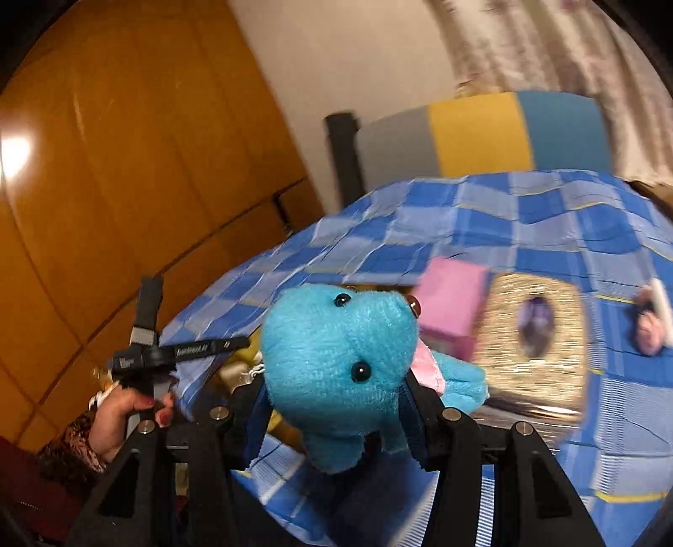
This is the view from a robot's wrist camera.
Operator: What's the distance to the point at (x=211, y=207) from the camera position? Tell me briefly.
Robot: Somewhere near 103.8 centimeters.
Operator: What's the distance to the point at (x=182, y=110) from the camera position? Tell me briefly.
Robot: Somewhere near 81.5 centimeters.
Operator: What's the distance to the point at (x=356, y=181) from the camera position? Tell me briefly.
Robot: Somewhere near 122.2 centimeters.
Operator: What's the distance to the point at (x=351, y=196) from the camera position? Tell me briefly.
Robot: Somewhere near 128.3 centimeters.
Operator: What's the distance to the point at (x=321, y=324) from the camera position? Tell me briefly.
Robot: Somewhere near 9.6 centimeters.
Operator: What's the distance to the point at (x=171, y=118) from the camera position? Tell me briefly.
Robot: Somewhere near 78.3 centimeters.
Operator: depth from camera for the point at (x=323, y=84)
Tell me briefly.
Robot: 108.7 centimeters, roughly.
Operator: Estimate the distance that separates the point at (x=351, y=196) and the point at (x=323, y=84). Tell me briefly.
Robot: roughly 69.6 centimeters
